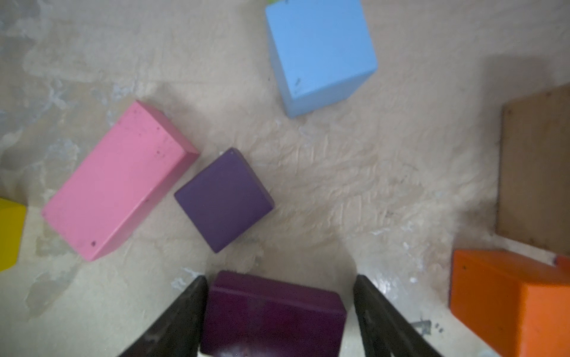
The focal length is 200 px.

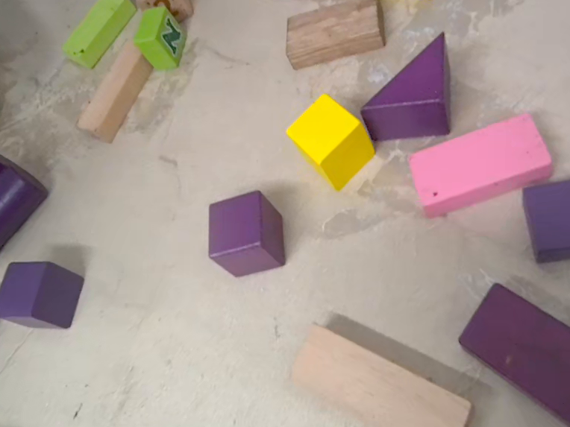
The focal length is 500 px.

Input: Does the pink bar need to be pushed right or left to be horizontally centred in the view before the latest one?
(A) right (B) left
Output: A
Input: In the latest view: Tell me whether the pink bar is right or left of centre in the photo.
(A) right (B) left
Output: A
